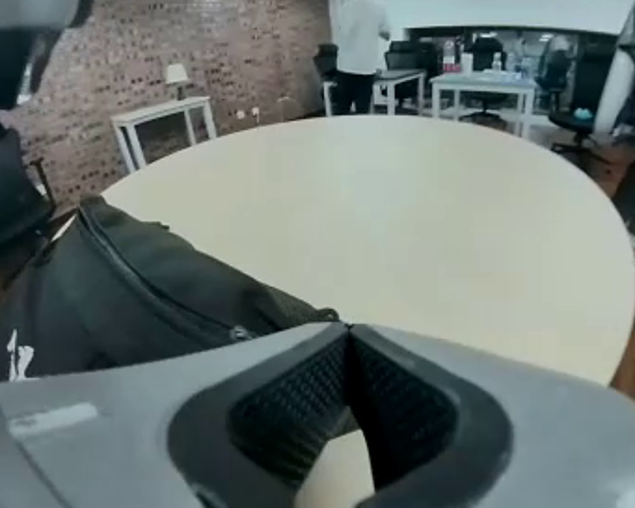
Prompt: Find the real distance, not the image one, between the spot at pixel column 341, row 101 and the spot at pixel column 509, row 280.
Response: About 260.3 centimeters

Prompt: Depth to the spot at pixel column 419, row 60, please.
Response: About 330.7 centimeters

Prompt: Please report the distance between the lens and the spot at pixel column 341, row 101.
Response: About 239.2 centimeters

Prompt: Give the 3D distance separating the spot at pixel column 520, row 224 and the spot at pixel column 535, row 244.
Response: About 4.3 centimeters

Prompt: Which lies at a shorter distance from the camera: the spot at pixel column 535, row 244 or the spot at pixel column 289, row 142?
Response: The spot at pixel column 535, row 244

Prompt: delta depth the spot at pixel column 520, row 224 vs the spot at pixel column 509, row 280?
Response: About 5.7 centimeters

